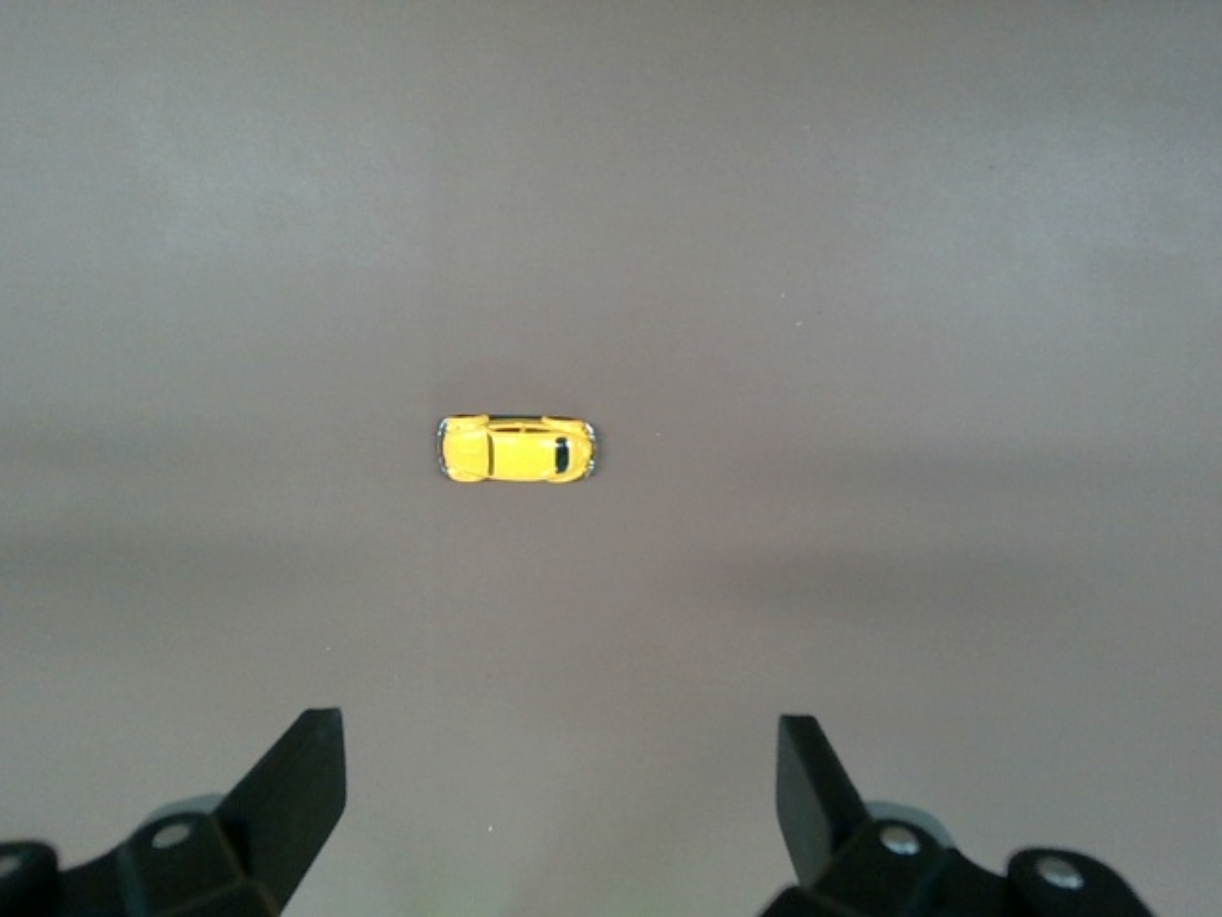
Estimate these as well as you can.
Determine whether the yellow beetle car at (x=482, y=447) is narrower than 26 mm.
no
